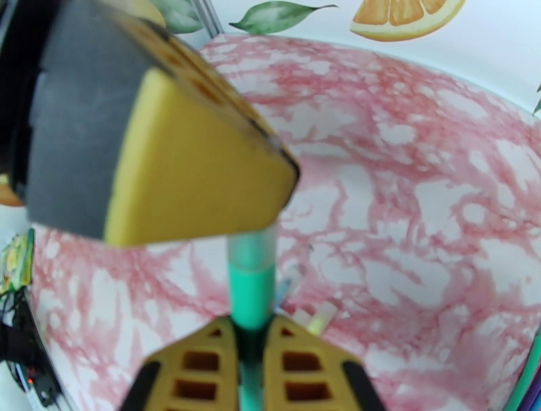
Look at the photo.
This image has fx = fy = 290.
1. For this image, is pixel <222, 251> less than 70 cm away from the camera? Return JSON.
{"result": true}
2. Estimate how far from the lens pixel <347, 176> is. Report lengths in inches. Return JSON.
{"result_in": 12}
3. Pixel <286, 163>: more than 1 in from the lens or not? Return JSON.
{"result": true}
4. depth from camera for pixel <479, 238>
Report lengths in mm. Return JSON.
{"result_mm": 205}
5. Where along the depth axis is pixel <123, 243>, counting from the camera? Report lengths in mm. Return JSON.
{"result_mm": 47}
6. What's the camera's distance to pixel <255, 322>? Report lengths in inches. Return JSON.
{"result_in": 3}
